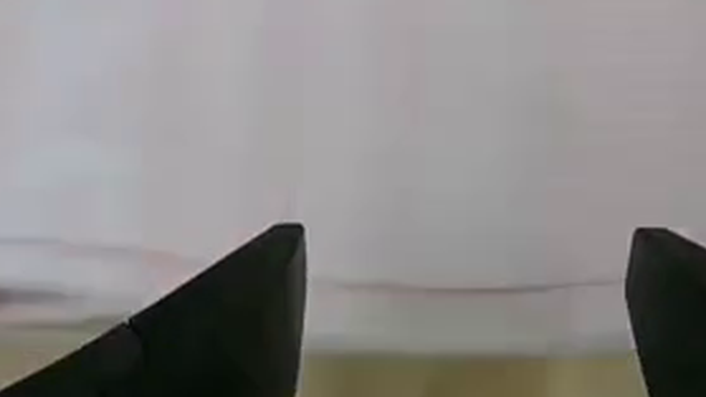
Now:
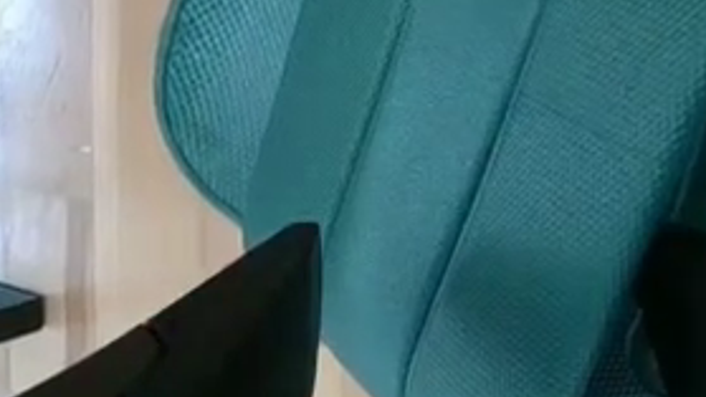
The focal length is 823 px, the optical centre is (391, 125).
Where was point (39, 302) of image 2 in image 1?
out of view
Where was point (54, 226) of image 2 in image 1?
out of view
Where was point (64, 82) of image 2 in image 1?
out of view
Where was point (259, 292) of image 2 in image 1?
on the gripper
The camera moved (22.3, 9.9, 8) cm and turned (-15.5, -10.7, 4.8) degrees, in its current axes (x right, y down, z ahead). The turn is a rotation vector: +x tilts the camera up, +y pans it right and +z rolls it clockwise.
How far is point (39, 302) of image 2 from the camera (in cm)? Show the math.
Same point in image 1: out of view, so can't triangulate
Depth ≈ 25.7 cm
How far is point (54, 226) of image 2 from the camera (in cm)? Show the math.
Same point in image 1: out of view, so can't triangulate
Depth ≈ 25.2 cm
